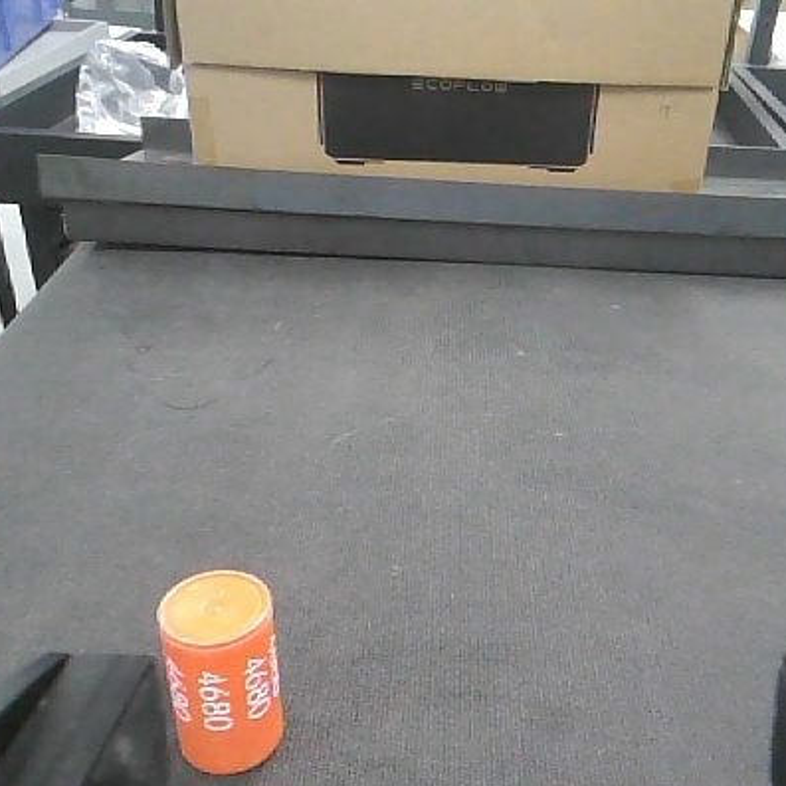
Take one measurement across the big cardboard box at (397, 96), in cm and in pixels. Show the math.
Physical size ~ 44.9 cm
Endpoints: (191, 96), (715, 96)
Size in pixels = 715 - 191 = 524 px
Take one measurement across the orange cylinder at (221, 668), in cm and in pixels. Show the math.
Physical size ~ 8.5 cm
Endpoints: (212, 573), (231, 772)
Size in pixels = sqrt((231 - 212)**2 + (772 - 573)**2) = 200 px
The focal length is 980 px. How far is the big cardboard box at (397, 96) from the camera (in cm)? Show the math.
Distance from the camera = focal length * physical size / size in pixels = 980 * 44.9 / 524 = 84.0 cm
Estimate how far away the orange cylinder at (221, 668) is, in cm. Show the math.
Distance from the camera = focal length * physical size / size in pixels = 980 * 8.5 / 200 = 41.6 cm
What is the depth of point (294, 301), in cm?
80.9
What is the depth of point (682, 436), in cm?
66.5
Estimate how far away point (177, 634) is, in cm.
37.8
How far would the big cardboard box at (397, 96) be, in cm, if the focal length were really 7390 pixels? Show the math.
Distance from the camera = focal length * physical size / size in pixels = 7390 * 44.9 / 524 = 633.2 cm
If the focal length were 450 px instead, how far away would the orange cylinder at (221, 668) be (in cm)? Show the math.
Distance from the camera = focal length * physical size / size in pixels = 450 * 8.5 / 200 = 19.1 cm
